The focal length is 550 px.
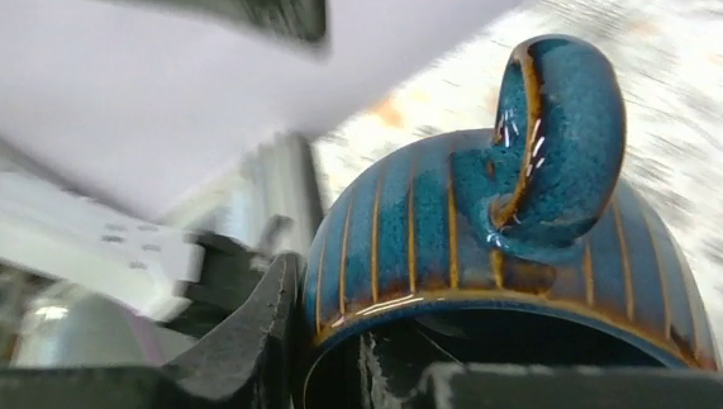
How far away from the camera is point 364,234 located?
0.340 feet

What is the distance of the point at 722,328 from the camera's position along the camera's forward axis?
0.347 m

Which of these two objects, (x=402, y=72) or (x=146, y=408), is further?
(x=402, y=72)

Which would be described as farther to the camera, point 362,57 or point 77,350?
point 77,350

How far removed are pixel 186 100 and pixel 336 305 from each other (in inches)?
25.32

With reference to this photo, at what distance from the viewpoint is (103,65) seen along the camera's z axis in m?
0.628

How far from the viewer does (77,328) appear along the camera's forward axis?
2.522ft

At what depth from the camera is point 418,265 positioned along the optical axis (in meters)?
0.092

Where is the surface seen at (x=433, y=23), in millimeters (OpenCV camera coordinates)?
(85, -219, 667)

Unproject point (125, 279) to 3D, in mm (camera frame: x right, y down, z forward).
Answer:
(-176, 56, 396)

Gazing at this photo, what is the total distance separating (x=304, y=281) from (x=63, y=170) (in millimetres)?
725

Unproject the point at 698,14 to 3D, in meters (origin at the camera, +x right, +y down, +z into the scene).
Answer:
(0.281, -0.160, 0.476)

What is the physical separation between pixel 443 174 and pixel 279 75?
0.614 metres

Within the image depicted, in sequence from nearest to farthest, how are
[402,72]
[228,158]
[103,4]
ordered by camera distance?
[103,4]
[402,72]
[228,158]

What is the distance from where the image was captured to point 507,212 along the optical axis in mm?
87

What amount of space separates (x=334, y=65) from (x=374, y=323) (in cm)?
62.5

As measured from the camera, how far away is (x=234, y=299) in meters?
0.437

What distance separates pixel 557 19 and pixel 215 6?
1.776 ft

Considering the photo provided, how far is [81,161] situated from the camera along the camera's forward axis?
2.354ft

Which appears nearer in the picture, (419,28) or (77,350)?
(419,28)

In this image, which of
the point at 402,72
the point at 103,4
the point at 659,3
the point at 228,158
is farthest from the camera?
the point at 228,158

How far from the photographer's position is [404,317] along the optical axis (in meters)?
0.091
